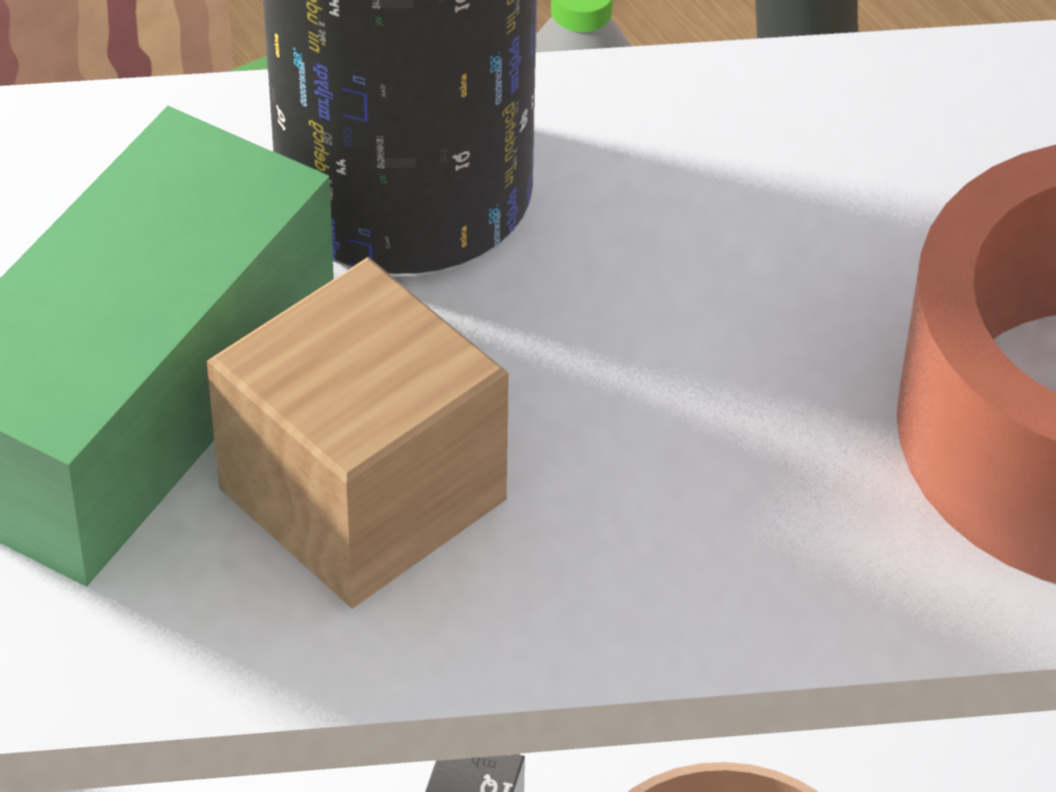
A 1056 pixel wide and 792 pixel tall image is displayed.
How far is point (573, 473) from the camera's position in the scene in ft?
2.46

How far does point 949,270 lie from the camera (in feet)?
2.40

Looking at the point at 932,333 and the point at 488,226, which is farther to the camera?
the point at 488,226

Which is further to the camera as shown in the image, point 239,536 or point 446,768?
point 446,768

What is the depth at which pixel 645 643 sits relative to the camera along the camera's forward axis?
2.356 ft

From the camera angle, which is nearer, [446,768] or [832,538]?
[832,538]

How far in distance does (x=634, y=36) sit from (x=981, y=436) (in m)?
2.32

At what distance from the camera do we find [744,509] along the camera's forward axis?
744mm

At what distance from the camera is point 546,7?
303.0 centimetres

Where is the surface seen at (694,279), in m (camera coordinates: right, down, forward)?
(0.042, -0.029, 0.793)

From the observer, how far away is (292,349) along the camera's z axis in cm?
71.1

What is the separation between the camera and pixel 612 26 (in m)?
1.54

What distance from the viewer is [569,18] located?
1523 millimetres

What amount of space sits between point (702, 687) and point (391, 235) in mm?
144

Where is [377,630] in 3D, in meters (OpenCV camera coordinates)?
(-0.034, 0.054, 0.720)

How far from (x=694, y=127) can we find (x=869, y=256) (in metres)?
0.06

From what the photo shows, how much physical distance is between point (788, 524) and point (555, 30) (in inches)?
32.51
